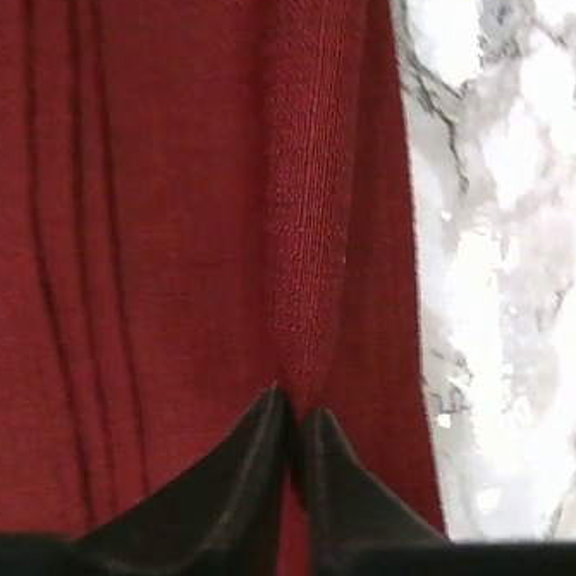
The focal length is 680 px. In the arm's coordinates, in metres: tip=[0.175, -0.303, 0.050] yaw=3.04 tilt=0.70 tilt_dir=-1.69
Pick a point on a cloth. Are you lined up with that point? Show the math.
Cloth: at (90, 181)
Where the gripper would land, going straight down: (296, 397)
Offset right in the image ≈ -0.053 m
Offset up in the image ≈ 0.055 m
Image right, in the arm's axes = (cos(yaw), sin(yaw)) = (cos(3.04), sin(3.04)) = (-0.995, 0.101)
Image up, in the arm's axes = (-sin(yaw), cos(yaw)) = (-0.101, -0.995)
Move = offset right * image right + offset up * image up = -0.053 * (-0.995, 0.101) + 0.055 * (-0.101, -0.995) = (0.047, -0.060) m
Goal = tip + move = (0.175, -0.303) + (0.047, -0.060) = (0.222, -0.363) m
Distance to move = sqrt(0.047^2 + (-0.060)^2) = 0.076 m
Lined up (within 0.02 m)? 0.076 >= 0.02, so no
